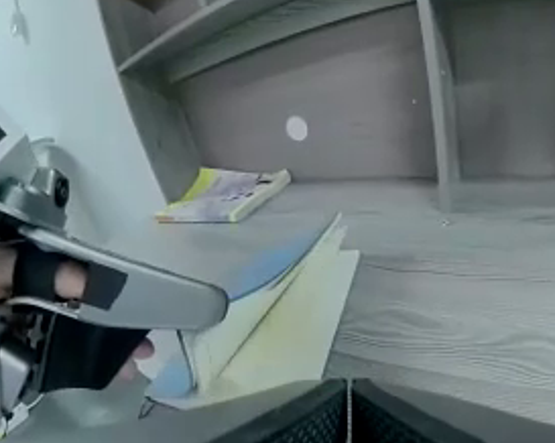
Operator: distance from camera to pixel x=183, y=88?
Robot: 727 mm
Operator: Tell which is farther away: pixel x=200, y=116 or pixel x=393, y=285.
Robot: pixel x=200, y=116
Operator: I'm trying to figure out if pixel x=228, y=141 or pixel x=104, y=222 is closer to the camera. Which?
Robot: pixel x=228, y=141
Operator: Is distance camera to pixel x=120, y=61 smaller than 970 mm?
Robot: yep
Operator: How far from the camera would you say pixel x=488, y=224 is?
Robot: 308 mm
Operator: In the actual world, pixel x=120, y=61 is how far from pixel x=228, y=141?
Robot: 301 mm
